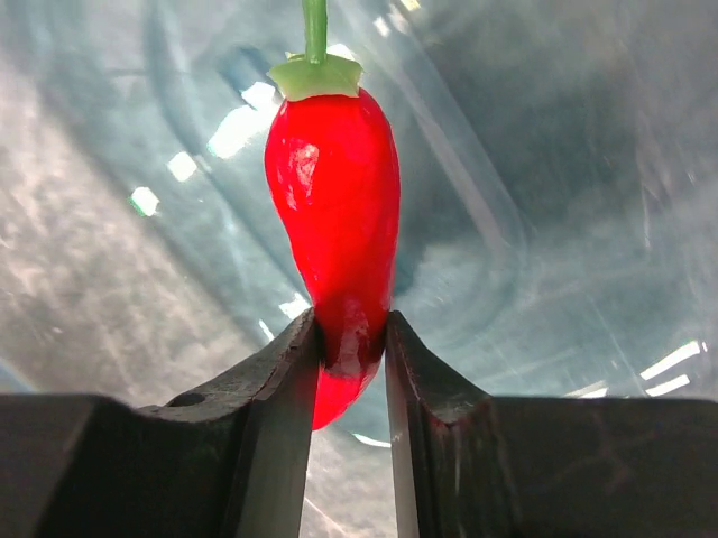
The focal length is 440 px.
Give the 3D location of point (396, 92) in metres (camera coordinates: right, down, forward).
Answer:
(0.010, -0.060, 0.152)

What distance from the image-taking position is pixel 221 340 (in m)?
0.230

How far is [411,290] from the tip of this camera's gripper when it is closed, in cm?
4.6

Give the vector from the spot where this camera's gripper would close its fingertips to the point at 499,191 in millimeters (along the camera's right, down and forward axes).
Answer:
(53, -46, 10)

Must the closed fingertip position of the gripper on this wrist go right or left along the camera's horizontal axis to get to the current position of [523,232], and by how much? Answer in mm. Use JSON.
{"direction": "right", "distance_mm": 63}

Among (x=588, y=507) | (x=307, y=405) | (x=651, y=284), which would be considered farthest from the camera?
(x=651, y=284)

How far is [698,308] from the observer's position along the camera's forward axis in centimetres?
16.2

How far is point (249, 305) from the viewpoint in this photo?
21.4cm

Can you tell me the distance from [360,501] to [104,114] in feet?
0.815

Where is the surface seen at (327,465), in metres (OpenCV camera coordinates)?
(-0.024, 0.118, 0.259)

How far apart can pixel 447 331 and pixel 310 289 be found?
0.090 m

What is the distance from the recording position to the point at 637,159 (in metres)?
0.143

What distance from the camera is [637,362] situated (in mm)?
178

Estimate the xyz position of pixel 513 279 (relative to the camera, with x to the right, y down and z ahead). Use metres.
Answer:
(0.058, 0.005, 0.174)

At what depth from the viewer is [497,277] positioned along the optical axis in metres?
0.175

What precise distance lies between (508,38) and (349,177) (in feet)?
0.267

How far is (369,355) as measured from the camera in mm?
138

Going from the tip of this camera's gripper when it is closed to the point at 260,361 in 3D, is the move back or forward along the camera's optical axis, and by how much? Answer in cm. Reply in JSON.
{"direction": "back", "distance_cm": 5.1}

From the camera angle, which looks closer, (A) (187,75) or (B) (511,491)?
(B) (511,491)

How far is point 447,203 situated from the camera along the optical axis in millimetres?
166

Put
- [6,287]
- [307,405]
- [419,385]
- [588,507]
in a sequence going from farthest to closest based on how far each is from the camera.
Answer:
[6,287] > [307,405] > [419,385] > [588,507]

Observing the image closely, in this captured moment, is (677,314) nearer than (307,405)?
No

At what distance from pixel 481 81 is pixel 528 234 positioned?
0.058m

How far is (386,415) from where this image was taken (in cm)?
22.7

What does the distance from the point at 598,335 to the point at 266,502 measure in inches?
5.96

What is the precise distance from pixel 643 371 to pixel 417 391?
0.145m

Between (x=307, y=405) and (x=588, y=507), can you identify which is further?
(x=307, y=405)
